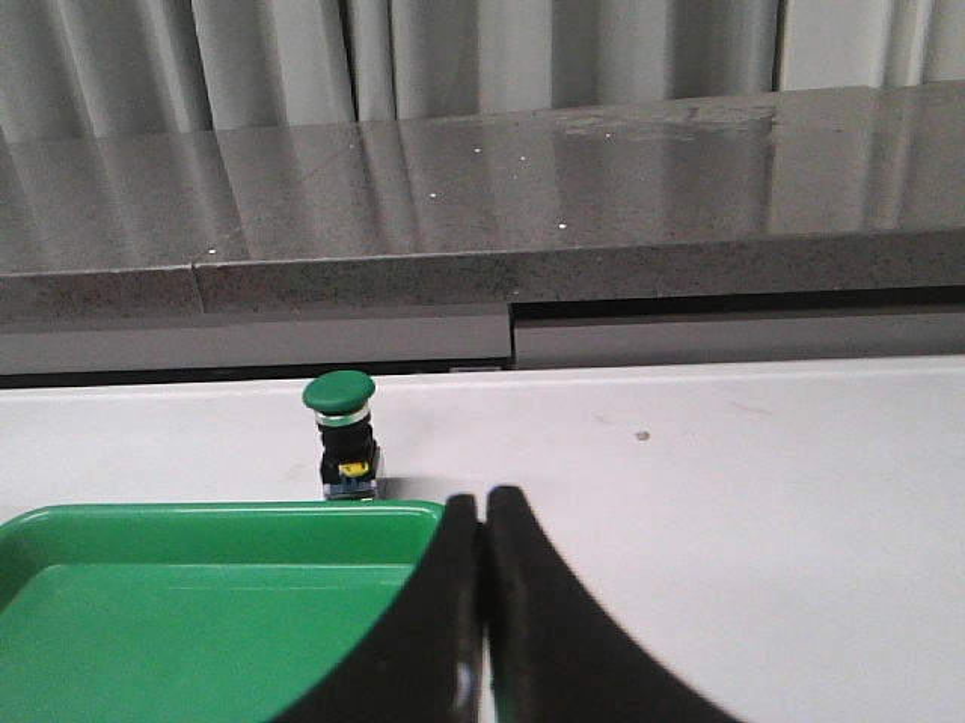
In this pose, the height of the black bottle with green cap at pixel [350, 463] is 7.7 cm.
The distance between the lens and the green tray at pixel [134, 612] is 36.4 cm.
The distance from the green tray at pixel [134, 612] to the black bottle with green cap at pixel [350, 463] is 12.3 cm.
